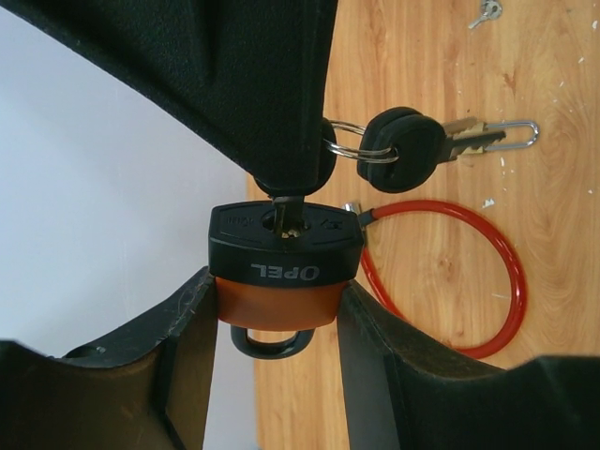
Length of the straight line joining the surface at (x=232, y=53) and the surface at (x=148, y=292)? About 668 mm.
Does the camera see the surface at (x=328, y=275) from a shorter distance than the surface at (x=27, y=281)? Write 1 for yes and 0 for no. 1
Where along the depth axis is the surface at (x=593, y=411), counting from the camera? About 33 mm.
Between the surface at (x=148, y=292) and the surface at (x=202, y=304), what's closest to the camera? The surface at (x=202, y=304).
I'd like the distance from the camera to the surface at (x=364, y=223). About 529 mm.
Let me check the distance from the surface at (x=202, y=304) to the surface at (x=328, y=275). About 38 mm.
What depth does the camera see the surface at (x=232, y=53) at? About 77 mm.
